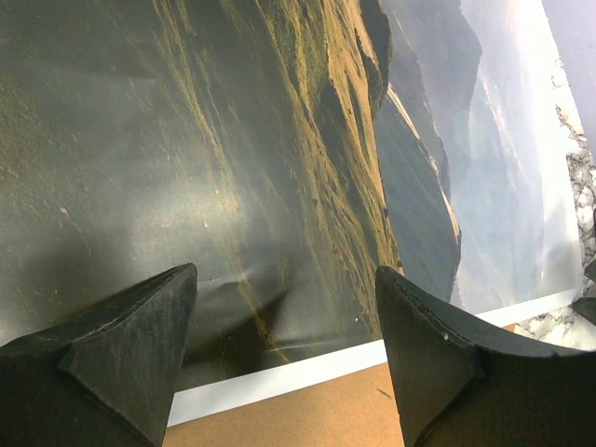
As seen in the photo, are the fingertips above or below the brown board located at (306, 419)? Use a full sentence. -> The fingertips appear above the brown board located at (306, 419) in the photo.
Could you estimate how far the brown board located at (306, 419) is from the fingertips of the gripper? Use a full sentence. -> The brown board located at (306, 419) lies roughly 3.0 inches from the fingertips.
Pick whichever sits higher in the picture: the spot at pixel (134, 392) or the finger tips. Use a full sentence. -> In the picture, the finger tips appear higher than the spot at pixel (134, 392).
